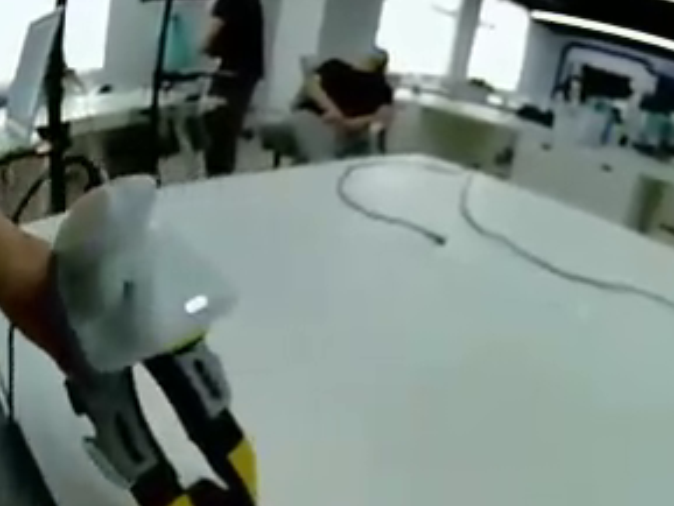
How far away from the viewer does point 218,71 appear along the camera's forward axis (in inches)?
86.01

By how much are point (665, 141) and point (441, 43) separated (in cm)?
270.6

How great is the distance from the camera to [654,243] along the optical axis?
943 millimetres

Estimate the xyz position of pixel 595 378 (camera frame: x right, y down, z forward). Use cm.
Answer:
(26.2, 12.5, 44.2)

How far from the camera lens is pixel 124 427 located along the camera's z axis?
225 mm

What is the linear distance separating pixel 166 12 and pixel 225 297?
1.794 m

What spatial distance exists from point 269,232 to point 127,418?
1.691 ft

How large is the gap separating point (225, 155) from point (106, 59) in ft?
6.619

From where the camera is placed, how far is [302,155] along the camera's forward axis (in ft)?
7.820

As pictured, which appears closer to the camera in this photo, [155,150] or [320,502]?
[320,502]

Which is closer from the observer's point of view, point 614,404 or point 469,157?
point 614,404

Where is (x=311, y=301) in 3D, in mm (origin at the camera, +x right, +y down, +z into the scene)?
(-29, 53, 545)

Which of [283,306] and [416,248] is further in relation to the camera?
[416,248]

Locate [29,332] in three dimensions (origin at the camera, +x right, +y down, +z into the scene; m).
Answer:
(-0.161, 0.032, 0.218)

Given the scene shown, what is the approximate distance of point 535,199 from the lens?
111.1cm

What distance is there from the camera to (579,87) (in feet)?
15.820

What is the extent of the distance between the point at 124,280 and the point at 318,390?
25.6 centimetres

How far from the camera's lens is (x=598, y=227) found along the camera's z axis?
976 millimetres

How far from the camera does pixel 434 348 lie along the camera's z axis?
0.475m

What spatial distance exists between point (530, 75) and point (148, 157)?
4926mm

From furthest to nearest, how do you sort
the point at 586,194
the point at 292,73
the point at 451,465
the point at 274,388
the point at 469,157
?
the point at 292,73 > the point at 469,157 > the point at 586,194 > the point at 274,388 > the point at 451,465

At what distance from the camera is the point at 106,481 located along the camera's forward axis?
0.292 m

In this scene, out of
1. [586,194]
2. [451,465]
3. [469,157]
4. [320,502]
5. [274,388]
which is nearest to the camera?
[320,502]
